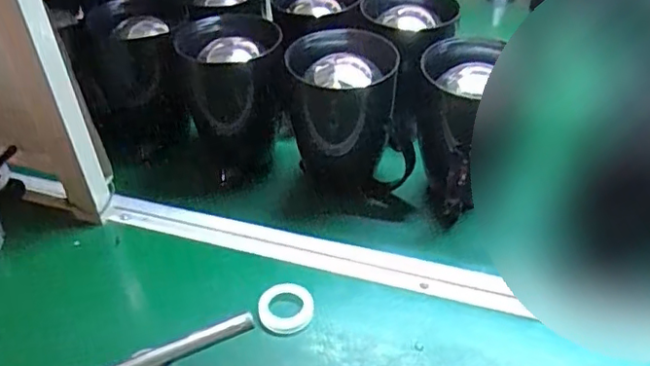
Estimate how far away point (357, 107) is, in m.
0.68
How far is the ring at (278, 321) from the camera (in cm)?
63.5
